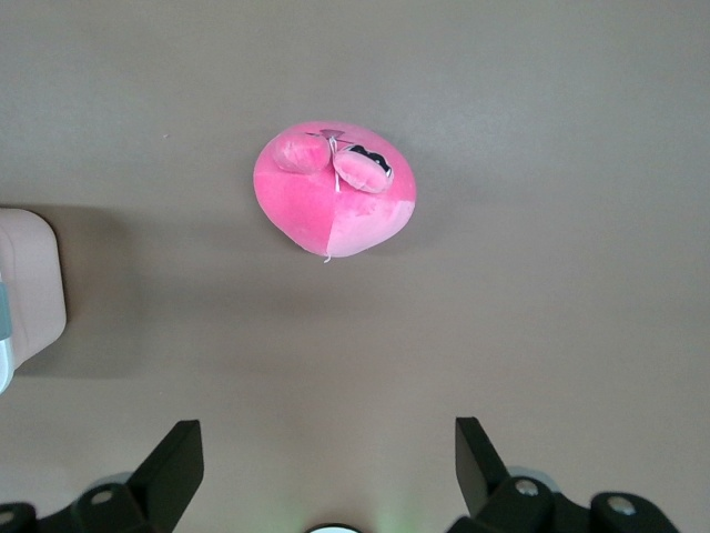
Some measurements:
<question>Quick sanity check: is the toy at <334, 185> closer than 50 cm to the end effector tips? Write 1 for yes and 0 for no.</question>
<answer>1</answer>
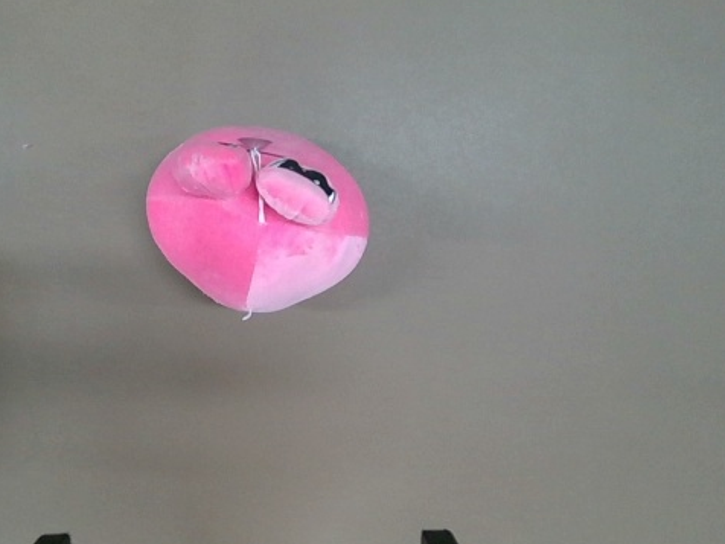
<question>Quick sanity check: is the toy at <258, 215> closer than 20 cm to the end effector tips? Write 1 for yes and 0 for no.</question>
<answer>0</answer>
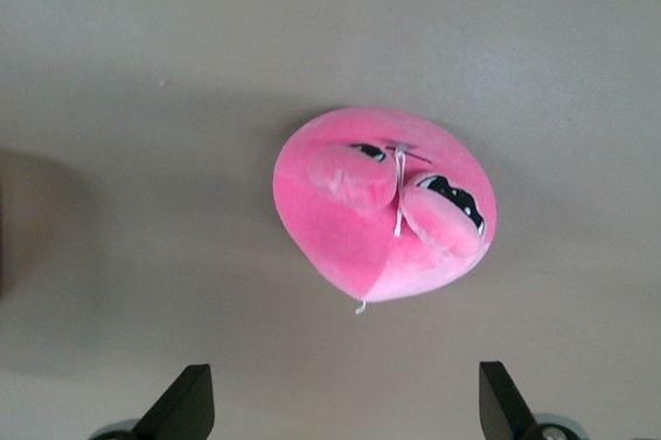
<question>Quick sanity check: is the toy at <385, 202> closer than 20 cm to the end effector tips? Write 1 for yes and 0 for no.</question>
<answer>1</answer>
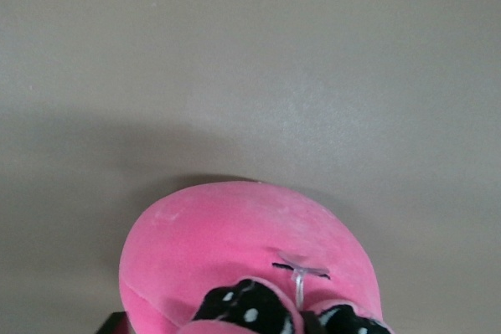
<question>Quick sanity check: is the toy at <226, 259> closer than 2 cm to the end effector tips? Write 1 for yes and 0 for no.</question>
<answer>0</answer>
